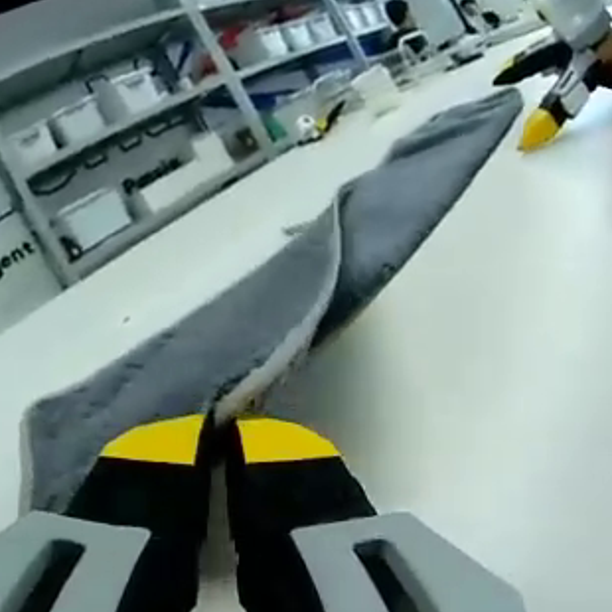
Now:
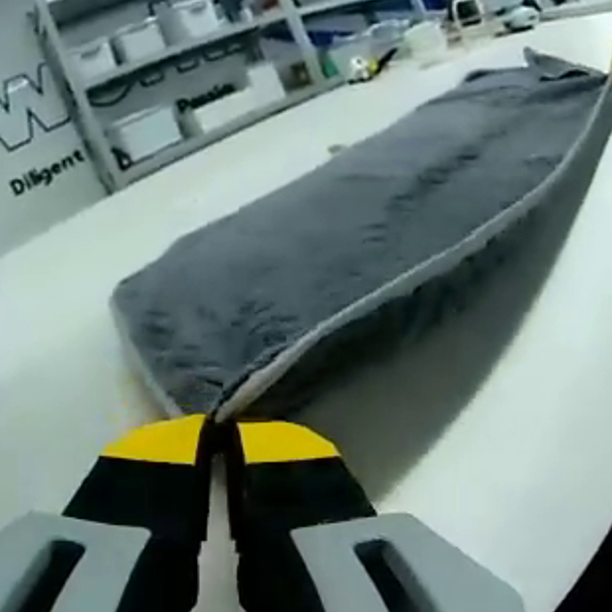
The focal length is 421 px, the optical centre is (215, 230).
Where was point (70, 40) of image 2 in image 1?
[7, 127]
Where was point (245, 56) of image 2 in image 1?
[189, 127]
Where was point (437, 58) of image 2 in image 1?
[390, 103]
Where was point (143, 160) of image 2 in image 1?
[93, 249]
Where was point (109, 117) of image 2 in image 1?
[54, 205]
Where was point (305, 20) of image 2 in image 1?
[245, 84]
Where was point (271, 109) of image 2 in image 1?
[221, 181]
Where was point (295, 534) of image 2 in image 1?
on the gripper
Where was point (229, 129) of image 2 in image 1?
[180, 207]
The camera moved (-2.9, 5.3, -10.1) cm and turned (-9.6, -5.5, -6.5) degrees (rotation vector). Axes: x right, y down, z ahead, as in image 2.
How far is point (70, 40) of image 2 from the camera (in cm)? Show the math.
In image 1: (7, 127)
Lens distortion: too large to triangulate
Depth by eye ≈ 254.8 cm
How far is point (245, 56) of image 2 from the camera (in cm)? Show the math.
In image 1: (189, 127)
Lens distortion: too large to triangulate
Depth by eye ≈ 310.2 cm
